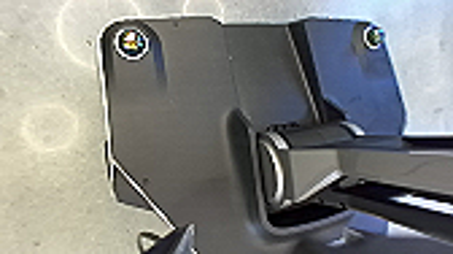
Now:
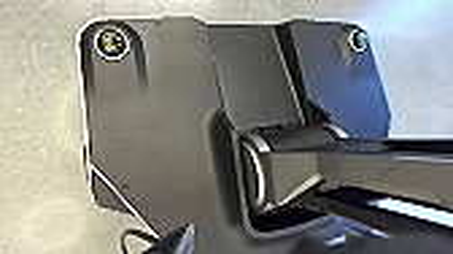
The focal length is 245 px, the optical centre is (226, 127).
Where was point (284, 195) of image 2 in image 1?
[302, 193]
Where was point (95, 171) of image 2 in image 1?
[117, 166]
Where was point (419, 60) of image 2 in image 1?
[434, 57]
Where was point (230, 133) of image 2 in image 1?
[247, 131]
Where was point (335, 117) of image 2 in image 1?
[351, 114]
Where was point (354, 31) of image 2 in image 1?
[368, 28]
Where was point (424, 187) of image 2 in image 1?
[449, 181]
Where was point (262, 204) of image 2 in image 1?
[280, 201]
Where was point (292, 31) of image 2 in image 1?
[306, 28]
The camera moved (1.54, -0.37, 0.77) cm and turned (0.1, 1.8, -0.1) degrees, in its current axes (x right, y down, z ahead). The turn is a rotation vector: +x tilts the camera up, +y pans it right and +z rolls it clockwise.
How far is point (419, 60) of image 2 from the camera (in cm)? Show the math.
Match in image 1: (434, 57)
Lens distortion: small
Corrected for the turn = (434, 57) rotated by (-0.1, -1.8, 0.1) degrees = (421, 60)
Disparity in x = 421 - 419 = 2 px, too small to triangulate
Depth ≈ 110.4 cm
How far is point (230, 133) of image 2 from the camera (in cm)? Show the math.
Match in image 1: (247, 131)
Lens distortion: small
Corrected for the turn = (247, 131) rotated by (-0.1, -1.8, 0.1) degrees = (239, 131)
Disparity in x = 239 - 230 = 9 px, too small to triangulate
Depth ≈ 40.3 cm
